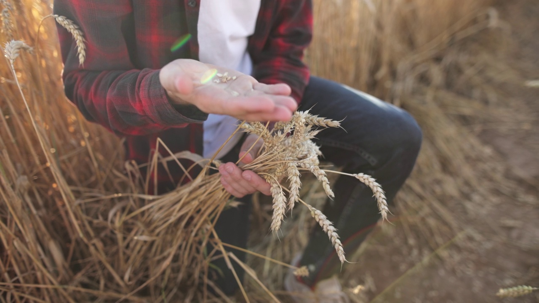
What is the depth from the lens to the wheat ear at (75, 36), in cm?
76.4
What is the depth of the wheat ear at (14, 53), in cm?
71.8
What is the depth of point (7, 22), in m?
0.775
